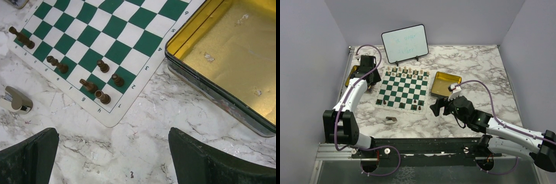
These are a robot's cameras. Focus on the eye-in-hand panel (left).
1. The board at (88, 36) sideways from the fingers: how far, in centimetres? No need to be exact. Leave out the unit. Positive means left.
+5
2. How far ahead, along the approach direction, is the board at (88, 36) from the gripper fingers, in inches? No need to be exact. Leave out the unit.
10
